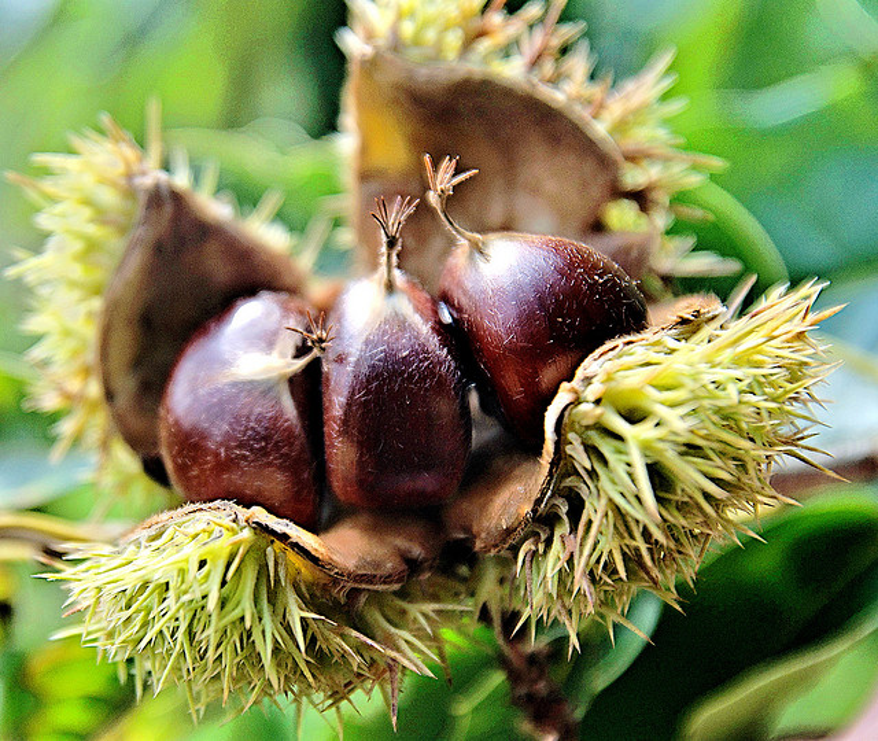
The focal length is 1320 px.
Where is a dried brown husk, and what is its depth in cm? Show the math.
Location: (173, 297)
Edge pixels: (115, 426), (214, 203)
Size in the image = sqrt((214 - 115)^2 + (426 - 203)^2) = 244 px
Physical size ≈ 2.8 cm
Depth = focal length * physical size / size in the image = 1320 * 2.8 / 244 = 15.1 cm
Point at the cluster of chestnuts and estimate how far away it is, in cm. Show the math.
Location: (386, 371)
Edge pixels: (163, 461), (624, 276)
Size in the image = sqrt((624 - 163)^2 + (461 - 276)^2) = 497 px
Physical size ≈ 4.9 cm
Depth = focal length * physical size / size in the image = 1320 * 4.9 / 497 = 13.0 cm
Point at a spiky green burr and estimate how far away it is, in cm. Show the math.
Location: (244, 614)
Edge pixels: (47, 577), (438, 647)
Size in the image = sqrt((438 - 47)^2 + (647 - 577)^2) = 397 px
Physical size ≈ 3.7 cm
Depth = focal length * physical size / size in the image = 1320 * 3.7 / 397 = 12.3 cm
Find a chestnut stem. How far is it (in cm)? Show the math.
Location: (442, 195)
Edge pixels: (427, 154), (482, 255)
Size in the image = sqrt((482 - 427)^2 + (255 - 154)^2) = 115 px
Physical size ≈ 1.1 cm
Depth = focal length * physical size / size in the image = 1320 * 1.1 / 115 = 12.6 cm
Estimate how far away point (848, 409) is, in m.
0.163
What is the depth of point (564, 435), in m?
0.120
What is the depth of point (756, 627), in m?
0.146
